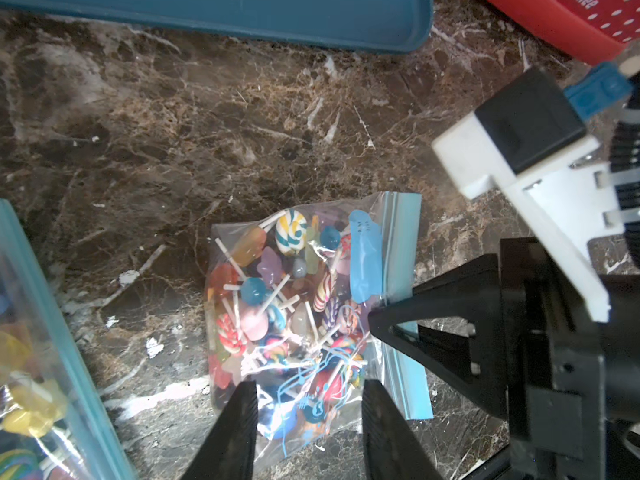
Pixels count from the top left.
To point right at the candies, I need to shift 1cm left and 1cm up.
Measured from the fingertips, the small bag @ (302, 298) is 8cm away.
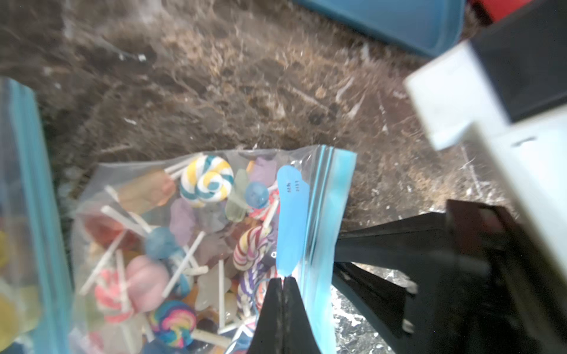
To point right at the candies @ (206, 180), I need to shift 4cm left and 4cm up.
